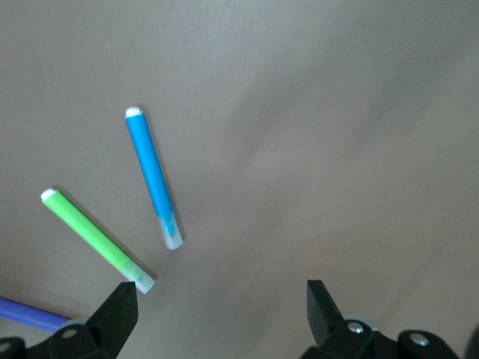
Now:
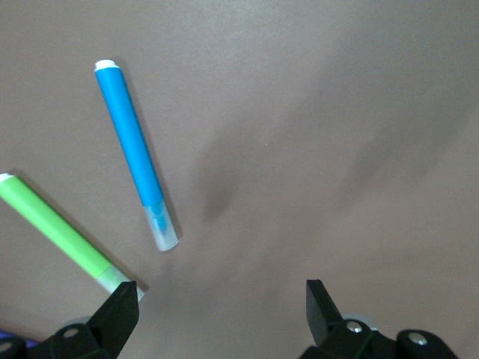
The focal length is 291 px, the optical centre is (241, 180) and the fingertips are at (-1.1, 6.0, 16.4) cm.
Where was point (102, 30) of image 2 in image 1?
[131, 83]
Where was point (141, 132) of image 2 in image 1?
[157, 161]
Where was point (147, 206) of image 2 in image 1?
[161, 217]
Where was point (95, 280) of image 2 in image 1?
[118, 271]
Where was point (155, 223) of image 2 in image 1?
[166, 228]
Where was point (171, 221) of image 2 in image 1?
[178, 227]
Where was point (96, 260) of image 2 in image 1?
[119, 256]
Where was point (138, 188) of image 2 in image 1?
[154, 203]
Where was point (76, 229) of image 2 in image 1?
[103, 232]
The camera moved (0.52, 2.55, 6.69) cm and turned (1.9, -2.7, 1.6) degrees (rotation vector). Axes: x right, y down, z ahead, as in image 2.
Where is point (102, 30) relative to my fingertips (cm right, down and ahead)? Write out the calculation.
In image 1: (131, 83)
Lens distortion: small
Without the rotation = (131, 83) rotated by (-1.9, 2.7, -1.6) degrees = (145, 98)
Disparity in y = 98 - 30 = 68 px
Pixels from centre = 98 - 180 = -82 px
Depth = (focal length * move down - pixels from centre * move ahead) / disparity = (291 * 2.55 - (-82) * 6.69) / 68 = (742.05 - (-548.58)) / 68 = 1290.63 / 68 = 19.0 cm
Right of the camera ≈ -9.2 cm
Down from the camera ≈ -10.0 cm
From the fingertips = (right, down, depth) - fingertips = (-9.2, -10.0, 19.0) - (-1.1, 6.0, 16.4) = (-8.1, -16.0, 2.6) cm
Would closing now pinch that exact spot? no
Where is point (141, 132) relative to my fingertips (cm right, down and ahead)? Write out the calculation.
In image 1: (157, 161)
Lens distortion: small
Without the rotation = (157, 161) rotated by (-1.9, 2.7, -1.6) degrees = (171, 173)
Disparity in y = 173 - 132 = 41 px
Pixels from centre = 173 - 180 = -7 px
Depth = (focal length * move down - pixels from centre * move ahead) / disparity = (291 * 2.55 - (-7) * 6.69) / 41 = (742.05 - (-46.83)) / 41 = 788.88 / 41 = 19.2 cm
Right of the camera = (x - centre x) * depth / focal length = (141 - 241) * 19.2 / 291 = -6.6 cm
Down from the camera = (y - centre y) * depth / focal length = (132 - 180) * 19.2 / 291 = -3.2 cm
From the fingertips = (right, down, depth) - fingertips = (-6.6, -3.2, 19.2) - (-1.1, 6.0, 16.4) = (-5.5, -9.2, 2.8) cm
Would closing now pinch that exact spot? no
